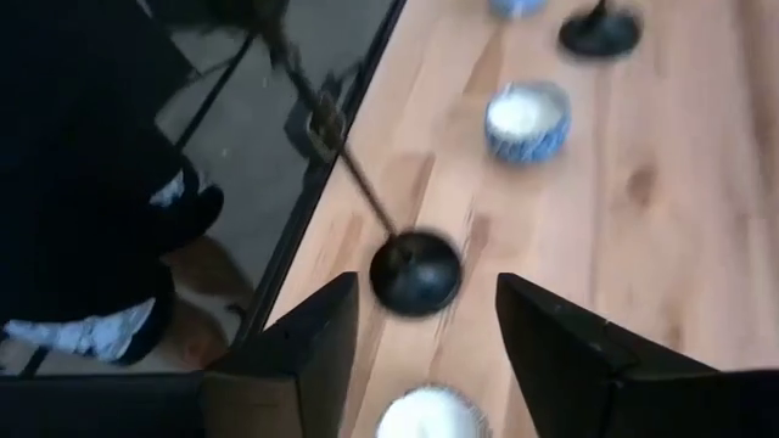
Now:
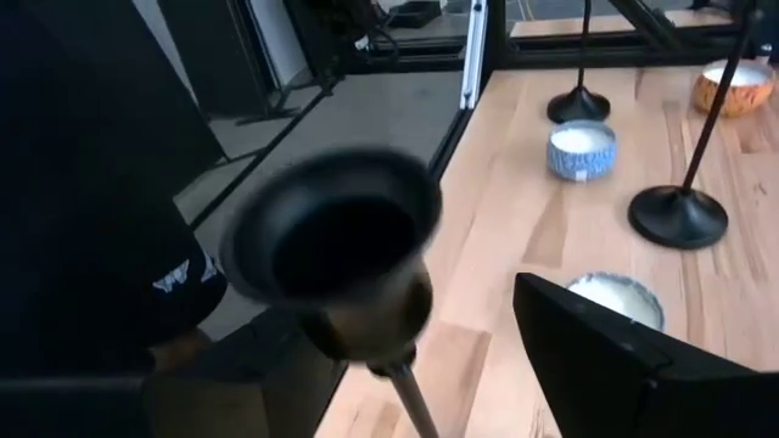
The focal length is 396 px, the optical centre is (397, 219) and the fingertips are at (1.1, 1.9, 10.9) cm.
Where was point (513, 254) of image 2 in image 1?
[455, 90]
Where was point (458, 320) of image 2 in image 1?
[407, 147]
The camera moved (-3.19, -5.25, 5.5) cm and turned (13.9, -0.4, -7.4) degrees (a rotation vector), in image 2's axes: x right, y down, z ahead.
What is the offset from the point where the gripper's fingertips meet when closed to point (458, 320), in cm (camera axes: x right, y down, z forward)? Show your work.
In image 1: (407, 147)
Lens distortion: small
Corrected for the turn = (407, 147) rotated by (-13.9, 0.4, 7.4) degrees = (413, 246)
Parallax in y = 246 - 320 = -74 px
Pixels from centre = 246 - 219 = 27 px
Depth = (focal length × move down - pixels from centre × move ahead) / parallax = (396 × (-5.25) - 27 × 5.5) / (-74) = (-2079 - 148.5) / (-74) = -2227.5 / (-74) = 30.1 cm
Right of the camera = (x - centre x) × depth / focal length = (458 - 397) × 30.1 / 396 = 4.6 cm
Down from the camera = (y - centre y) × depth / focal length = (320 - 219) × 30.1 / 396 = 7.7 cm
Offset = (right, down, depth) - fingertips = (4.6, 7.7, 30.1) - (1.1, 1.9, 10.9) = (3.5, 5.8, 19.2) cm
Between the fingers? no
